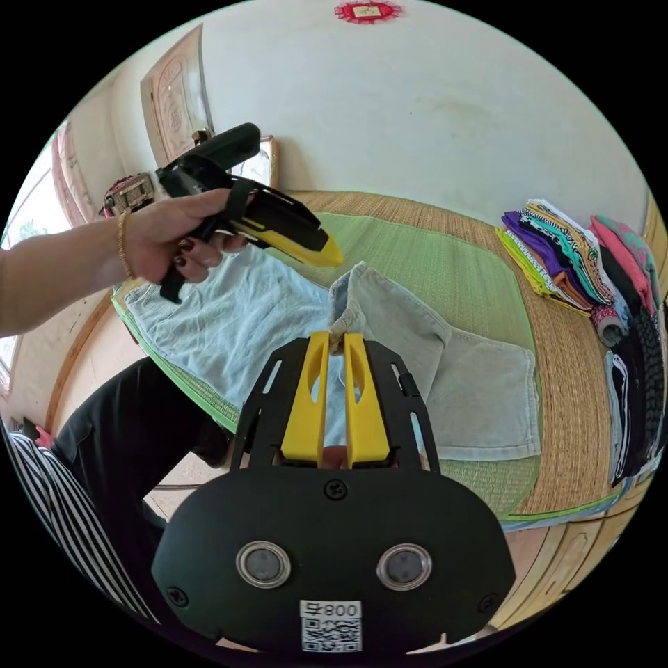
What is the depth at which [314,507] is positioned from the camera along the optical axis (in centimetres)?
4.0

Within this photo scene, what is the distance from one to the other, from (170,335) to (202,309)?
120mm

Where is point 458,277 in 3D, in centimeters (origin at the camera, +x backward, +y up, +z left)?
(-53.9, 19.4, -38.9)

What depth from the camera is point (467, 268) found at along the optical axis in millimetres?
564

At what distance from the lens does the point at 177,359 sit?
1.283 ft

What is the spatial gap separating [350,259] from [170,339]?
0.584 m

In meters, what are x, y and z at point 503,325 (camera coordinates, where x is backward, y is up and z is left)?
(-0.431, 0.036, -0.470)

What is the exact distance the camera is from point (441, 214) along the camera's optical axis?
0.811 metres

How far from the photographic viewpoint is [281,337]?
16.79 inches

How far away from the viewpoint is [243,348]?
0.416 meters

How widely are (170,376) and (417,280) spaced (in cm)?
71.9

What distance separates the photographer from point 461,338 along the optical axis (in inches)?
15.78

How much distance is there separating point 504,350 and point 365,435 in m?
0.507

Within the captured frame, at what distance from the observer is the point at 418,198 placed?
2.881 ft

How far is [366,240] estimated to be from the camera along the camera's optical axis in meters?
0.658

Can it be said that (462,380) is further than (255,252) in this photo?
No

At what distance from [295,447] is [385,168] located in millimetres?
1256

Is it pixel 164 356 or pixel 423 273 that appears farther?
pixel 423 273

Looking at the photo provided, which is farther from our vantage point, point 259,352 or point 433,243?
point 433,243

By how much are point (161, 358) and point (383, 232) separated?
85.3 cm

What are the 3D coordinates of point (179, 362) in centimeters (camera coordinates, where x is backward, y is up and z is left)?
(-38.7, -5.9, 38.4)
